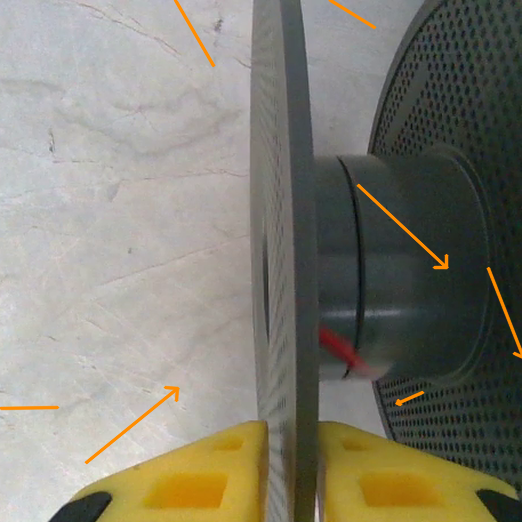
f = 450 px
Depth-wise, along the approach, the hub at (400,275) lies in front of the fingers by 2 in.
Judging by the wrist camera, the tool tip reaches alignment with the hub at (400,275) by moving up.
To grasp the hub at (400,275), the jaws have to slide right.
